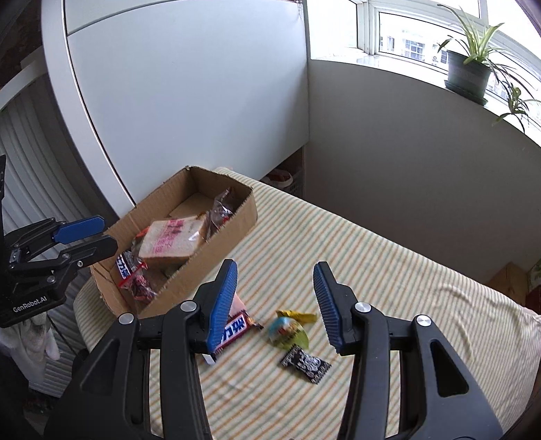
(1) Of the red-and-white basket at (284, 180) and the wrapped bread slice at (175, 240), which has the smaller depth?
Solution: The nearer one is the wrapped bread slice.
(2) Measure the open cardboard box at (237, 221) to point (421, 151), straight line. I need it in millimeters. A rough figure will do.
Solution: About 569 mm apart.
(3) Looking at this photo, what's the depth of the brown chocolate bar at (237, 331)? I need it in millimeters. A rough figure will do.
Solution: Depth: 215 mm.
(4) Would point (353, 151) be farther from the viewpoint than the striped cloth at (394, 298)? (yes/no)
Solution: Yes
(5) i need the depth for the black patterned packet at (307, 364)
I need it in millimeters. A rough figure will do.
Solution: It's 191 mm away.
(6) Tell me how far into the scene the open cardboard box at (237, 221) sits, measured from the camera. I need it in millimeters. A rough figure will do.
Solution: Somewhere near 288 mm.
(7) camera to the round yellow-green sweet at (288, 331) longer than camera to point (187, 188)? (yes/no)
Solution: No
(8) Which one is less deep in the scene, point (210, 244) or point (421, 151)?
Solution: The closer one is point (210, 244).
